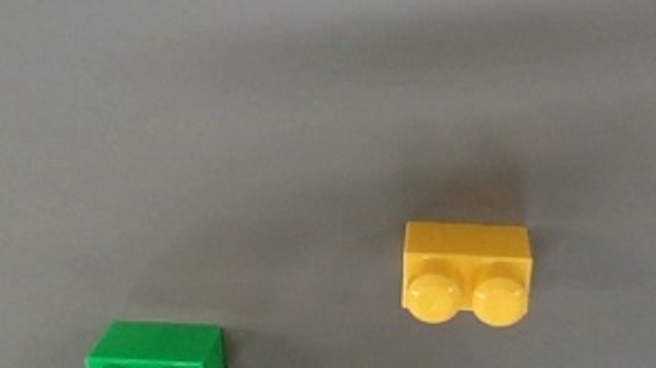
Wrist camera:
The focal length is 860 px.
(1) Measuring x from the photo's centre, increasing to the right, is the yellow block near (466, 269)'s horizontal error positive or negative?
Solution: positive
(2) Does moving the yellow block near (466, 269) to the image centre require increasing its x-coordinate?
Solution: no
